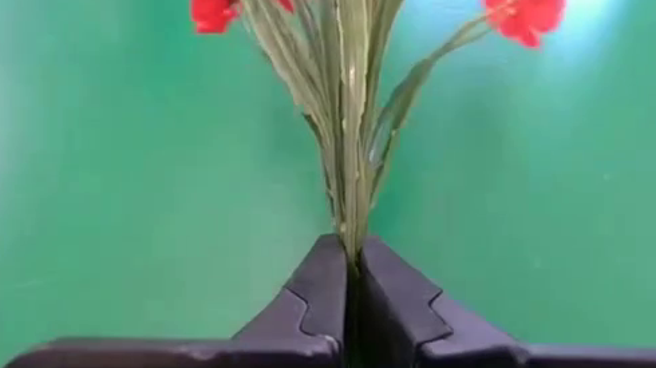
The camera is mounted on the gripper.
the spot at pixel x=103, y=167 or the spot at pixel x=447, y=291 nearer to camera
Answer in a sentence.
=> Comparing the spot at pixel x=103, y=167 with the spot at pixel x=447, y=291, the nearer to the camera is the spot at pixel x=447, y=291.
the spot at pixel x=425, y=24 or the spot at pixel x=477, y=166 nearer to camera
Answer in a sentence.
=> Comparing the spot at pixel x=425, y=24 with the spot at pixel x=477, y=166, the nearer to the camera is the spot at pixel x=477, y=166.
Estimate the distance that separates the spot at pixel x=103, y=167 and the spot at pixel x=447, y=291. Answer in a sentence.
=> The distance from the spot at pixel x=103, y=167 to the spot at pixel x=447, y=291 is 16.9 cm.
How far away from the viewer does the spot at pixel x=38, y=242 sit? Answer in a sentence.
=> From the viewpoint of this photo, the spot at pixel x=38, y=242 is 19.1 cm away.
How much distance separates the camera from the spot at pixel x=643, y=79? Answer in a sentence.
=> The spot at pixel x=643, y=79 sits 20.8 cm from the camera.
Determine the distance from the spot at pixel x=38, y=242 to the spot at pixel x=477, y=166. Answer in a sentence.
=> The actual distance between the spot at pixel x=38, y=242 and the spot at pixel x=477, y=166 is close to 20.2 cm.
